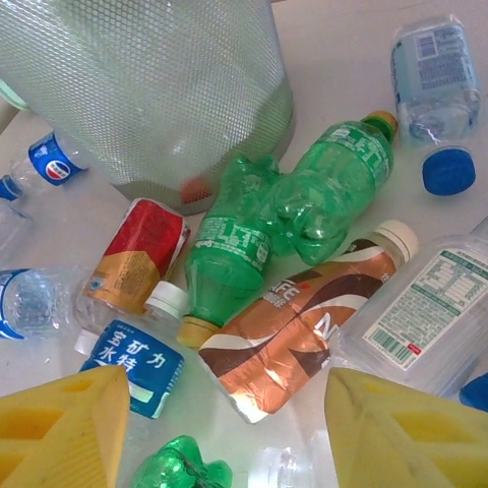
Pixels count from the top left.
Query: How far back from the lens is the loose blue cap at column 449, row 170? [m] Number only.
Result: 0.272
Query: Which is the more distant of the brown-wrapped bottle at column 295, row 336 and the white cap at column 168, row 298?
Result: white cap
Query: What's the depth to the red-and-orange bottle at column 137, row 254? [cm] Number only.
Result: 31.3
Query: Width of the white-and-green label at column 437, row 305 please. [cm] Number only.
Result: 2.8
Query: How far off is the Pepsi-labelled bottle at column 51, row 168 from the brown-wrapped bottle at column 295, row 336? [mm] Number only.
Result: 374
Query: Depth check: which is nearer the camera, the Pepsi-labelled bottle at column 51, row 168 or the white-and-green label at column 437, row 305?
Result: white-and-green label
